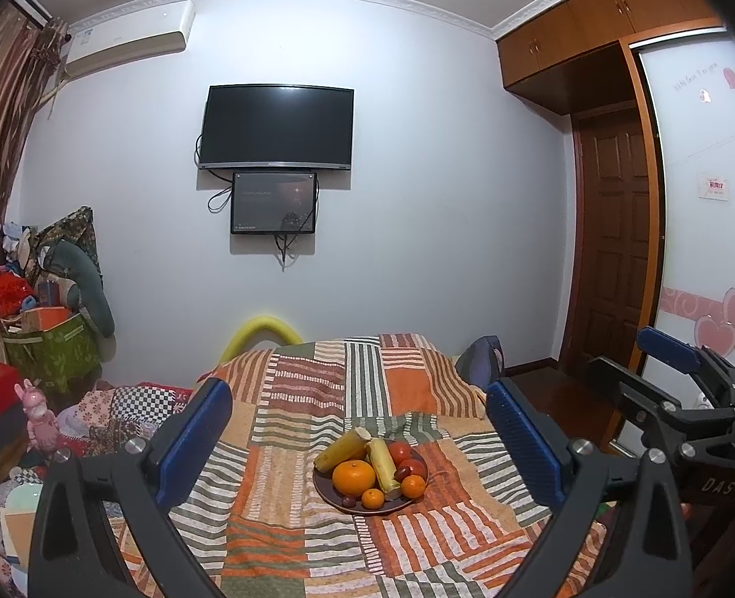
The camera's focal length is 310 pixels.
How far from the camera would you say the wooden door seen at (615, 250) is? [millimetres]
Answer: It's about 1581 millimetres away.
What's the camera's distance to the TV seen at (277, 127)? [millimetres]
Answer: I'd say 1232 millimetres.
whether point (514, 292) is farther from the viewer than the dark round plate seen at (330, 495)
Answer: Yes.
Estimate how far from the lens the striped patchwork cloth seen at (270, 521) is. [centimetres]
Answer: Roughly 35 centimetres from the viewpoint.
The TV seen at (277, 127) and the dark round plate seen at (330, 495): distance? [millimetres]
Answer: It comes to 1423 millimetres.
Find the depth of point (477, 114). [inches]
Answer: Somewhere near 62 inches.
